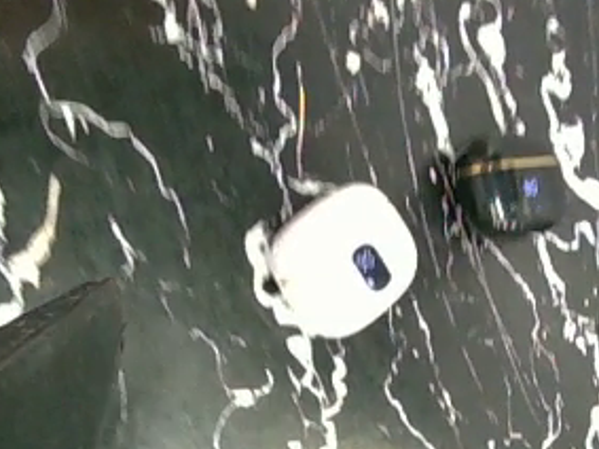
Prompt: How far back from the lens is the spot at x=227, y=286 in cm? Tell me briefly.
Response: It's about 28.9cm away.

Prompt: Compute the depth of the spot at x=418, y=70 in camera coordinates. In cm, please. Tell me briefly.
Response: It's about 34.9cm away.

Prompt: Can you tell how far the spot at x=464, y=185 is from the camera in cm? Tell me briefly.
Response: 33.4cm.

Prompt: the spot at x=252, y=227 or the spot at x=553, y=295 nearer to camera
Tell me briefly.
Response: The spot at x=252, y=227, I think.

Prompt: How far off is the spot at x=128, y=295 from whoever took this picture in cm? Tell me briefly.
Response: The spot at x=128, y=295 sits about 27.2cm away.

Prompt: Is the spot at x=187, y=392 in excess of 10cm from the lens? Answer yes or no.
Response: yes

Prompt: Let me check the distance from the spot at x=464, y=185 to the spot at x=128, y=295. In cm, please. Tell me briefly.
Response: About 14.3cm.

